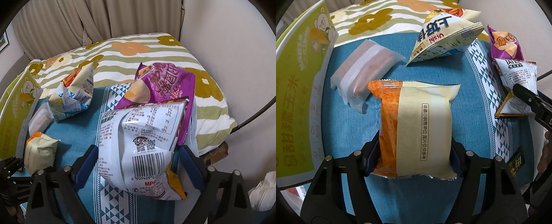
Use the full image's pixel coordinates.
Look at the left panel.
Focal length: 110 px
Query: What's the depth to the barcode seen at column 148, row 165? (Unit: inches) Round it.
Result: about 3 in
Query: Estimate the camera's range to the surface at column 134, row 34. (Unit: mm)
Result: about 967 mm
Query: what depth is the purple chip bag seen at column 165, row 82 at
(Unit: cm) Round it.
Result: about 13 cm
